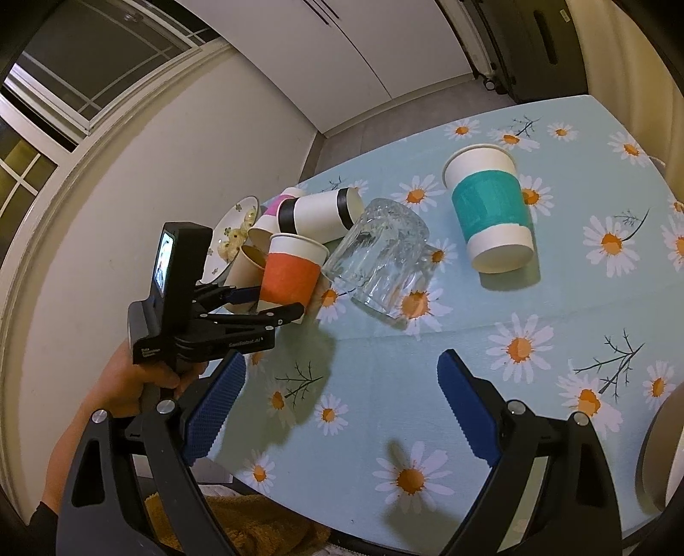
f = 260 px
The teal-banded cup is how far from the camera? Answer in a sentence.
It's about 6.4 inches away.
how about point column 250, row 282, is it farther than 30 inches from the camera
no
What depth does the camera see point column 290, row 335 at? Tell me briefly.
Approximately 12.3 inches.
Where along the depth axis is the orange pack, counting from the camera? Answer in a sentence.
This photo doesn't show any orange pack.
